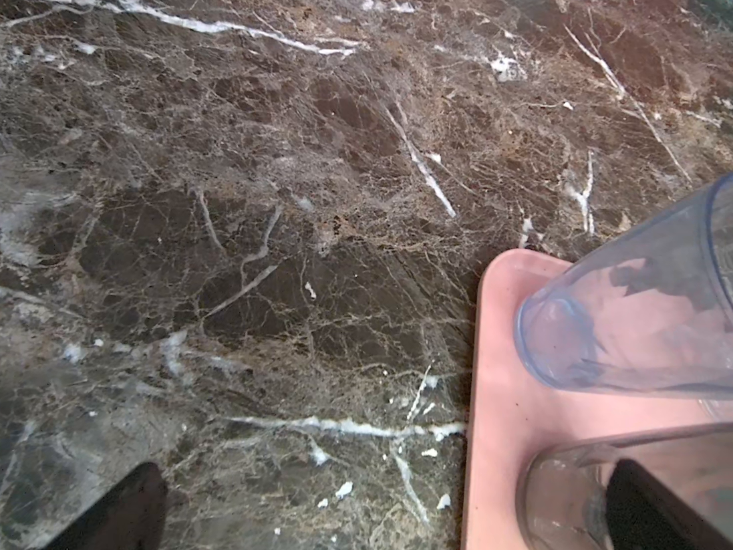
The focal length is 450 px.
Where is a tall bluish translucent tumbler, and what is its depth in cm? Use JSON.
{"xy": [722, 306], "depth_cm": 15.3}
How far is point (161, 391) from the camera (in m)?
0.216
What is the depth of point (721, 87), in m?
0.460
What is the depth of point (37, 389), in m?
0.201
